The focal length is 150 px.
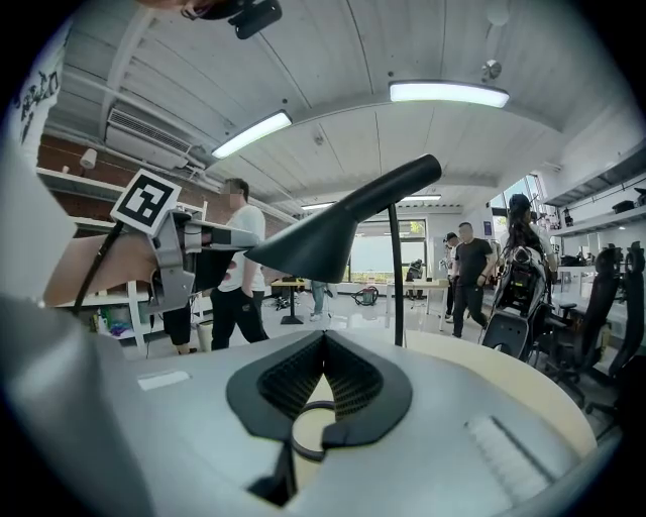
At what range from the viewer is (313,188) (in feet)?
10.301

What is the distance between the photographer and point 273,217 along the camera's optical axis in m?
3.985

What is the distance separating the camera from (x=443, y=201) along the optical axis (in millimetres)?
3181

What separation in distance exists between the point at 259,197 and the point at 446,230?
494.0 cm

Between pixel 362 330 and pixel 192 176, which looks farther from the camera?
pixel 192 176

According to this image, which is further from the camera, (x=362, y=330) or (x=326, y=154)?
(x=326, y=154)

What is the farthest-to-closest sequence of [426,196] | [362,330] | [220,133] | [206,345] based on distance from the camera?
[426,196] > [220,133] > [206,345] > [362,330]

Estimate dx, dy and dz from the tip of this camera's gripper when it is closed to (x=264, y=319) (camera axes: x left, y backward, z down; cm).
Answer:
(98.8, -220.3, 98.5)

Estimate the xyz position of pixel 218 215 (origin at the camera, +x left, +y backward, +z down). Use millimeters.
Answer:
(2031, -2504, -779)

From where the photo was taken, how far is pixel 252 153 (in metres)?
1.918

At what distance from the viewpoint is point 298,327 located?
212.8 cm

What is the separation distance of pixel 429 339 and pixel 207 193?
344.6cm

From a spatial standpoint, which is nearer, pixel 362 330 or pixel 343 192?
pixel 362 330

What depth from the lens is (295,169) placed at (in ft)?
8.023

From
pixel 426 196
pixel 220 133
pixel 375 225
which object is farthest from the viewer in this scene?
pixel 375 225

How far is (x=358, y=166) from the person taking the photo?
2.314 m

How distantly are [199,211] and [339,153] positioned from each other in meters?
2.207

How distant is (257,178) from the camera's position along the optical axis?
263.0 centimetres

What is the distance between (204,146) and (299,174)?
1.627m

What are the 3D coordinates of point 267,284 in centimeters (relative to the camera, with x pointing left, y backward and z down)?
(143.3, -363.4, 69.1)

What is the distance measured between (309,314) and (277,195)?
2.777 m

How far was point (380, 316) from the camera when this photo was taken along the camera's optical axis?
2.608m

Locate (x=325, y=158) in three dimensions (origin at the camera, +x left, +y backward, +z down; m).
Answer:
(0.000, -2.151, -1.546)

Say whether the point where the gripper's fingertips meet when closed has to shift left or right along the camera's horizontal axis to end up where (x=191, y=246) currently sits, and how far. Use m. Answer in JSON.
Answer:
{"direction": "left", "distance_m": 0.126}

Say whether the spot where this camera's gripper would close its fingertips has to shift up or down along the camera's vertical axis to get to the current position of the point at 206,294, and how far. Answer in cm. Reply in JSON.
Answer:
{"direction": "down", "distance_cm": 59.8}

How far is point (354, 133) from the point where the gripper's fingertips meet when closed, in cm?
224.3

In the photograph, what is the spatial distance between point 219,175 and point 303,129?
1.879m
